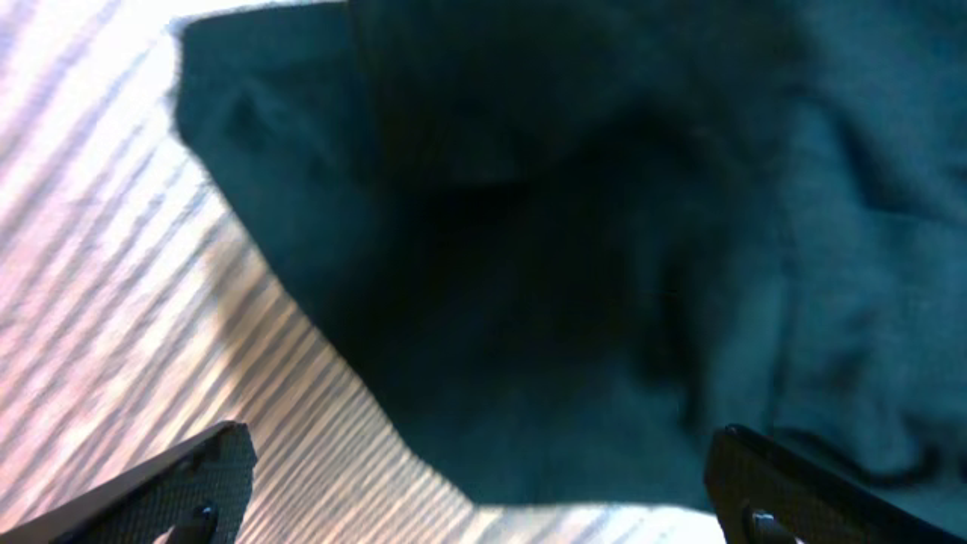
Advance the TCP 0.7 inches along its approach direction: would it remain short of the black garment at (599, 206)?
Yes

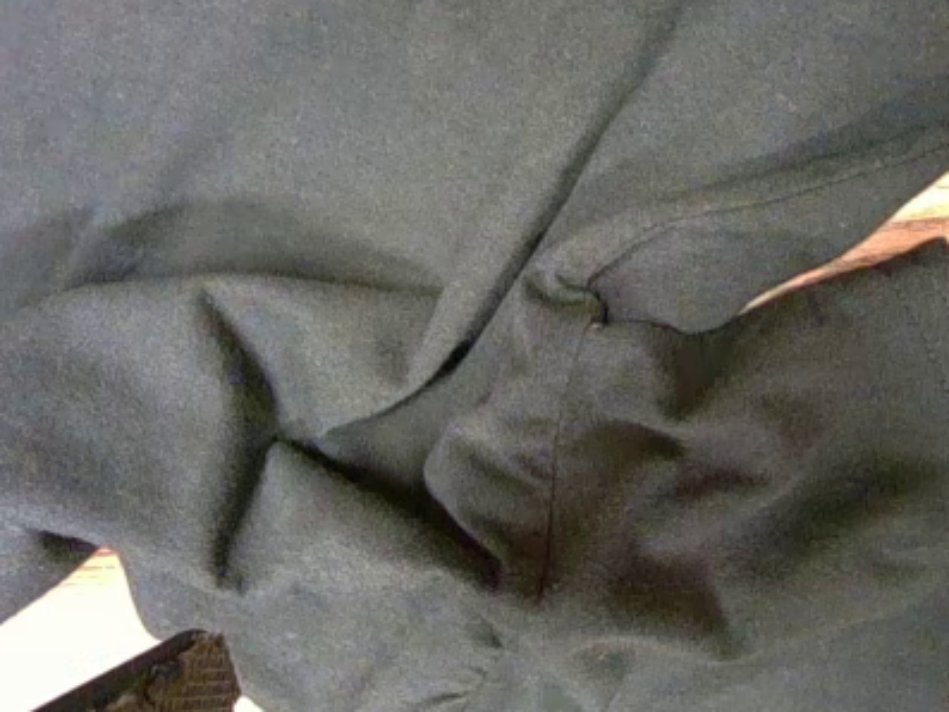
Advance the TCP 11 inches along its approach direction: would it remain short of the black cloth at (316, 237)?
No

